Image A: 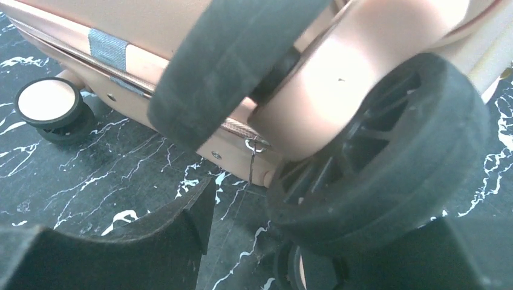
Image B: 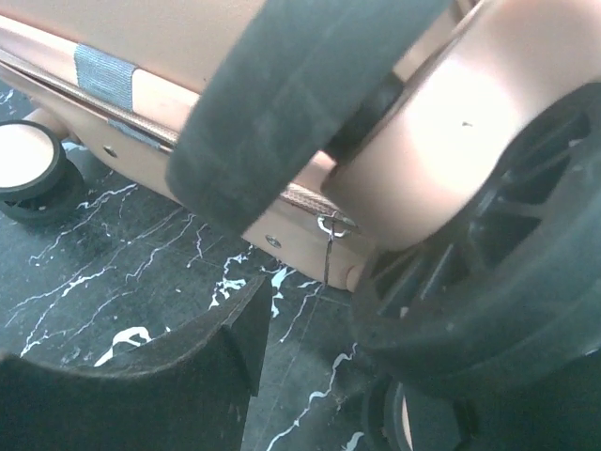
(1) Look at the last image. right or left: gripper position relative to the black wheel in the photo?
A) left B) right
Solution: B) right
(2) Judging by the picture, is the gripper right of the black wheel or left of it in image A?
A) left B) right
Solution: B) right
